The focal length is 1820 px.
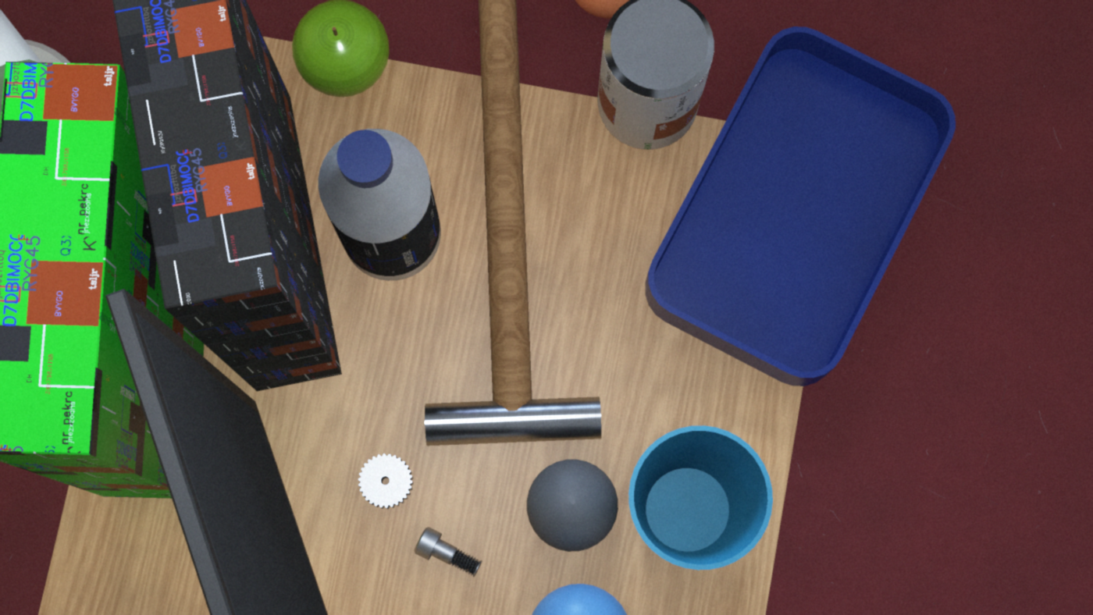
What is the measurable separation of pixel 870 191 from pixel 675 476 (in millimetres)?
226

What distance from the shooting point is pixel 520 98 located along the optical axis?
3.949ft

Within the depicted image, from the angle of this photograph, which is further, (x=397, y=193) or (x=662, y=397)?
(x=662, y=397)

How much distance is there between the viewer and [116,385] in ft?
3.076

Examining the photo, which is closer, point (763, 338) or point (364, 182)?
point (364, 182)

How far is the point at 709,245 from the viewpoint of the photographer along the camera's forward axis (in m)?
1.183

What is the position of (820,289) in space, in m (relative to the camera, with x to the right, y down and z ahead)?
(0.177, -0.012, 1.178)

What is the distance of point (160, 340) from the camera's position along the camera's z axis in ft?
2.534

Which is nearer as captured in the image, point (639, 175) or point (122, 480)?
point (122, 480)

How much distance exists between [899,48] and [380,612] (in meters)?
0.501

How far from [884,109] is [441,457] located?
1.211 ft

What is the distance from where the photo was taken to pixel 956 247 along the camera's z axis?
1.187 meters

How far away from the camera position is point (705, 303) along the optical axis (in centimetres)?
117.6

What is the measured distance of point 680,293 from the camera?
117.7 centimetres

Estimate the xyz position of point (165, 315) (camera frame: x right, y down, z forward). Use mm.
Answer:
(-220, 5, 1053)

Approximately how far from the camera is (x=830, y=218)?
118.6 centimetres

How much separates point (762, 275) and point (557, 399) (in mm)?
157
